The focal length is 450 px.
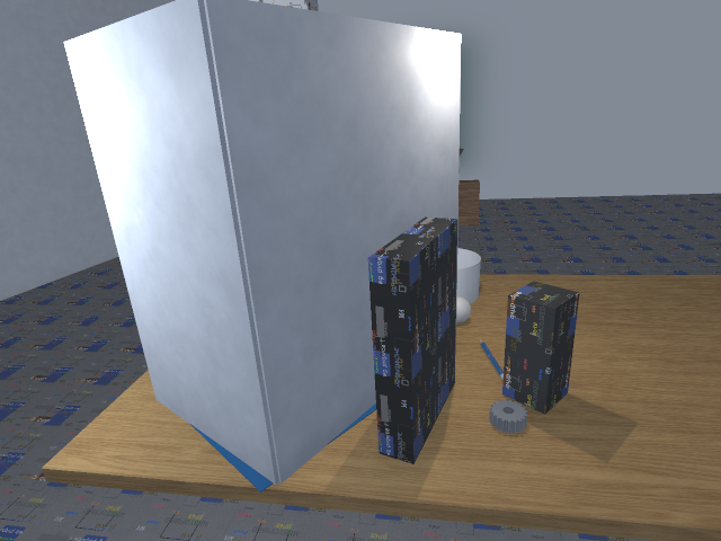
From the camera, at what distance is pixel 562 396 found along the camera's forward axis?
708 millimetres

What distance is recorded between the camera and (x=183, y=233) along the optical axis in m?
0.534

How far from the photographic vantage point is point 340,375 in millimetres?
640

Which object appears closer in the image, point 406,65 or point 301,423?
point 301,423

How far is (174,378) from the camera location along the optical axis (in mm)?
690

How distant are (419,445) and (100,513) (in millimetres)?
1181

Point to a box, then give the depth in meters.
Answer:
[414,333], 0.540 meters

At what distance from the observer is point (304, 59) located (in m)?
0.489

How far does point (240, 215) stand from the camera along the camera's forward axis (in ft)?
1.510

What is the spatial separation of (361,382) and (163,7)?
1.729ft

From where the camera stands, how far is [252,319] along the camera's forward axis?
502 mm

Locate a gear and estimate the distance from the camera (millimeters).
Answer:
[508,416], 647 millimeters

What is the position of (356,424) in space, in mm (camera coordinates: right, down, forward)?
(-6, 234, 682)

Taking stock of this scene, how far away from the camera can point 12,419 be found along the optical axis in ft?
5.729

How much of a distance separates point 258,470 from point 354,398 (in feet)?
0.545

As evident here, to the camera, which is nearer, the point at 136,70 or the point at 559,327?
the point at 136,70

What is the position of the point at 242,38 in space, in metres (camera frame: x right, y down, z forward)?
(-0.112, -0.221, 0.427)

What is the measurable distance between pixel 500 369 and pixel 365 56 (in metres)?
0.545
